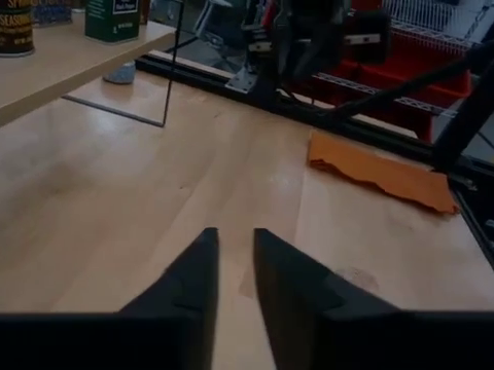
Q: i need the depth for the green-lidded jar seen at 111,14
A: 30.1 centimeters.
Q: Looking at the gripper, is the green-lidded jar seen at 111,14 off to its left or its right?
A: Left.
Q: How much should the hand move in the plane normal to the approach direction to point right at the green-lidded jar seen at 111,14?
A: 9.7 centimeters to the left, 10.1 centimeters up.
